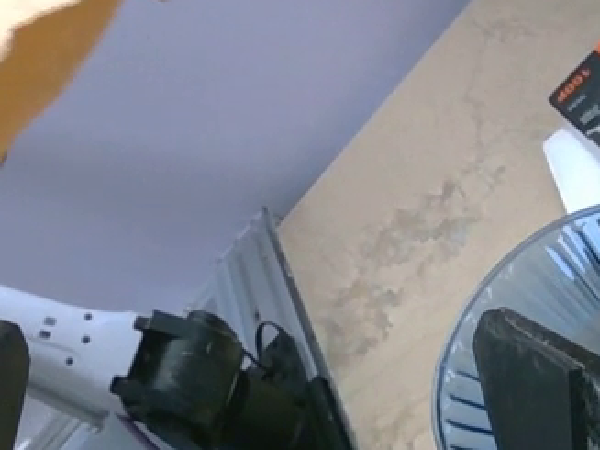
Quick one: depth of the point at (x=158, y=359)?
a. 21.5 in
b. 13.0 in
a. 21.5 in
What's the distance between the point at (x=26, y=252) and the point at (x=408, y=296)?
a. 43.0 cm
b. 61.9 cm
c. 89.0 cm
a. 43.0 cm
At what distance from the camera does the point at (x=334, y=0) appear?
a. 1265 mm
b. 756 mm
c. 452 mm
b. 756 mm
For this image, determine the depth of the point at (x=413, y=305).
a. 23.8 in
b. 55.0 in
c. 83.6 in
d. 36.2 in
a. 23.8 in
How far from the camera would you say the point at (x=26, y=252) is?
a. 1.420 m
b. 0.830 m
b. 0.830 m
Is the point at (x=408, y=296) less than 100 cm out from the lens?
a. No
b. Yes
b. Yes
